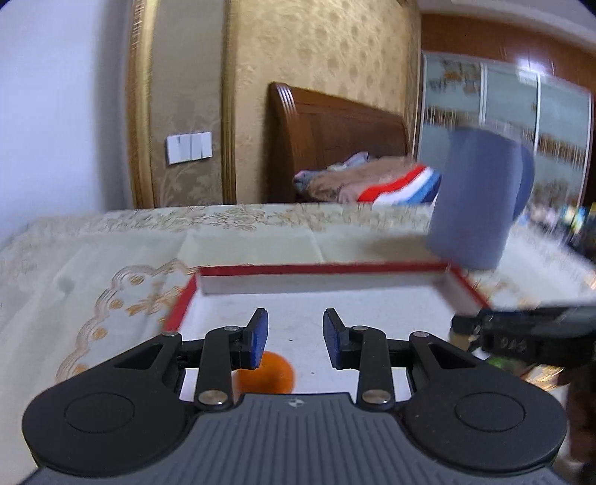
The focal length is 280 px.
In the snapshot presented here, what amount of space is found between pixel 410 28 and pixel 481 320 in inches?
130.43

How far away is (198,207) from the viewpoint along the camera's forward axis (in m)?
0.562

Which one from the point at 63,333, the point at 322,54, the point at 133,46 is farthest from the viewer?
the point at 322,54

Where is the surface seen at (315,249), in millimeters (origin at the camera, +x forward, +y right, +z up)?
(423, 31, -2)

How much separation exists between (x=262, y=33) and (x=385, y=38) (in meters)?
1.490

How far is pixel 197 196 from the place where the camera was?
0.932m

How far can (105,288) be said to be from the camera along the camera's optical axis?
293 millimetres

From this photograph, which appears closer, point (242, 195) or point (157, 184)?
point (157, 184)

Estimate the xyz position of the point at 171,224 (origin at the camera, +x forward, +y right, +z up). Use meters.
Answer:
(0.482, -0.230, 0.044)

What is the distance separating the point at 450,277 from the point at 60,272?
55.4 cm

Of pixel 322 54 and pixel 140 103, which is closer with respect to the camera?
pixel 140 103

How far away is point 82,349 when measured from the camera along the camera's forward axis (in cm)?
20.3

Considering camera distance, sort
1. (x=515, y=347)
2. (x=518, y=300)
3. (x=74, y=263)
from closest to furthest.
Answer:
1. (x=515, y=347)
2. (x=518, y=300)
3. (x=74, y=263)

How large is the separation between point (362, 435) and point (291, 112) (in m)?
1.234

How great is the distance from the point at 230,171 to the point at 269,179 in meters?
0.262

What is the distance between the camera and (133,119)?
64.0 cm

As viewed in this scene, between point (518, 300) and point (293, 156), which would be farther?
point (293, 156)

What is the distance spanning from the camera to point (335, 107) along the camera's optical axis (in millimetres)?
1391

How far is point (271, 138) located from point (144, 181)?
62.5cm

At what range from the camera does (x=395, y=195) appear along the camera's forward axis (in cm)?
117.6

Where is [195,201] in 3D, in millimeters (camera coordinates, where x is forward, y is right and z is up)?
(932, -351, 163)

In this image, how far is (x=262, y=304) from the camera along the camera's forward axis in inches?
11.54

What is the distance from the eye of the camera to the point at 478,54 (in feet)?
7.296
